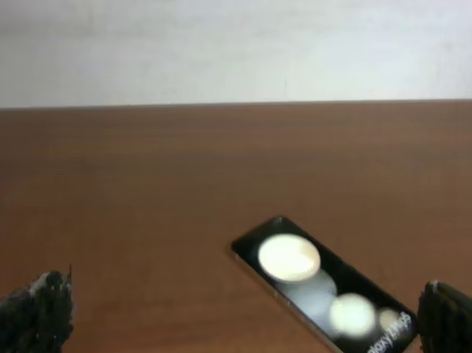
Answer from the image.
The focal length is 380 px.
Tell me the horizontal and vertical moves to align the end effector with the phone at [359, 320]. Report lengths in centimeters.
The horizontal and vertical correction to target the phone at [359, 320] is 8.6 cm to the right and 16.6 cm down.
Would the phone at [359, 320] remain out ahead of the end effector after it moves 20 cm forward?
No
